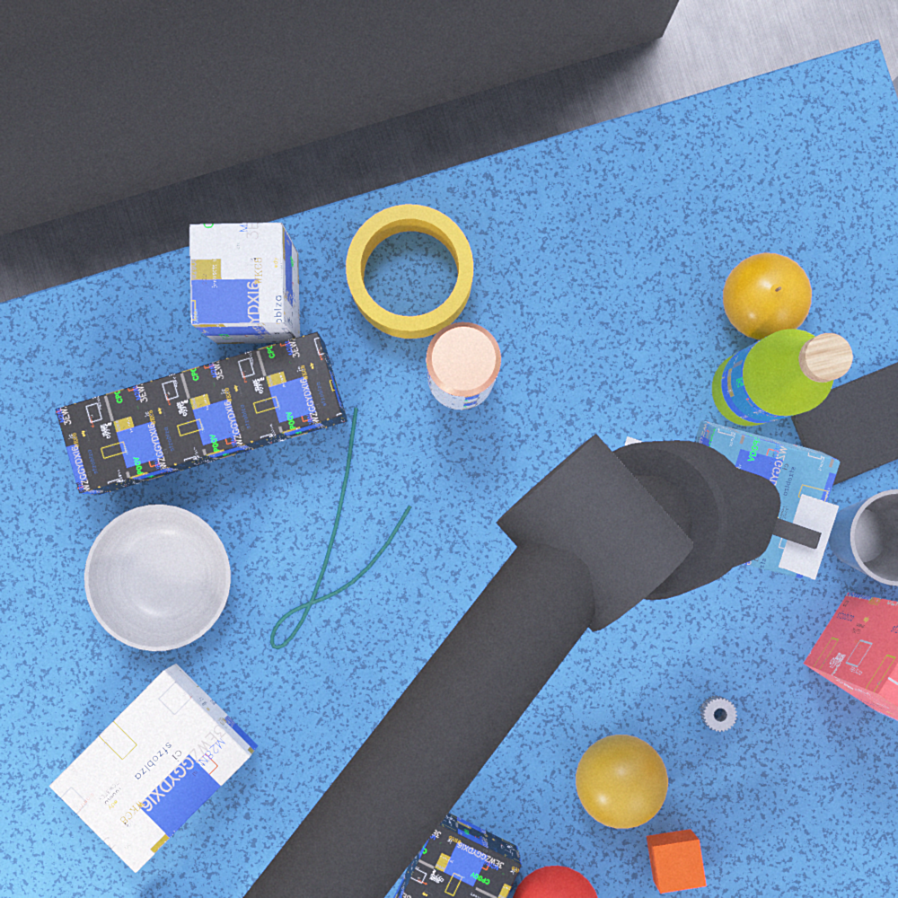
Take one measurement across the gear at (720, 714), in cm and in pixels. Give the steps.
Actual size ≈ 2.7 cm
Edge pixels: (703, 703), (732, 722)
Size in the image = √((732 − 703)² + (722 − 703)²) = 35 px
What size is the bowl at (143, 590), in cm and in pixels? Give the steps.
Actual size ≈ 11.1 cm
Edge pixels: (105, 629), (208, 526)
Size in the image = √((208 − 105)² + (629 − 526)²) = 146 px
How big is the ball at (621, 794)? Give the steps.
Actual size ≈ 6.9 cm
Edge pixels: (621, 735), (621, 828)
Size in the image = 828 − 735 = 93 px
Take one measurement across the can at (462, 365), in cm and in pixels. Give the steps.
Actual size ≈ 5.1 cm
Edge pixels: (426, 365), (499, 365)
Size in the image = 499 − 426 = 73 px
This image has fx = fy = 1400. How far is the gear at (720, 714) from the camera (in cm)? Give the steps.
Depth = focal length × actual size / size in the image = 1400 × 2.7 / 35 = 108.0 cm
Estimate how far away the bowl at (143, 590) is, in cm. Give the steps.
Depth = focal length × actual size / size in the image = 1400 × 11.1 / 146 = 106.4 cm
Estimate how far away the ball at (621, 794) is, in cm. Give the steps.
Depth = focal length × actual size / size in the image = 1400 × 6.9 / 93 = 103.9 cm
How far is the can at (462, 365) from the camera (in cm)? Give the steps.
Depth = focal length × actual size / size in the image = 1400 × 5.1 / 73 = 97.8 cm
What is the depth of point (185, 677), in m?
1.09
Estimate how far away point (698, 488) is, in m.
0.62
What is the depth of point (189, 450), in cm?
104.6
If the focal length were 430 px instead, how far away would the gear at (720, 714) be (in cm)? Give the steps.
Depth = focal length × actual size / size in the image = 430 × 2.7 / 35 = 33.2 cm
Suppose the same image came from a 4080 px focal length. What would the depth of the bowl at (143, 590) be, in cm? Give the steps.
Depth = focal length × actual size / size in the image = 4080 × 11.1 / 146 = 310.2 cm
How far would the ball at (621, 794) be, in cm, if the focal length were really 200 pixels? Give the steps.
Depth = focal length × actual size / size in the image = 200 × 6.9 / 93 = 14.8 cm
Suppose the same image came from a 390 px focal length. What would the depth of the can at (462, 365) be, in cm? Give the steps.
Depth = focal length × actual size / size in the image = 390 × 5.1 / 73 = 27.2 cm
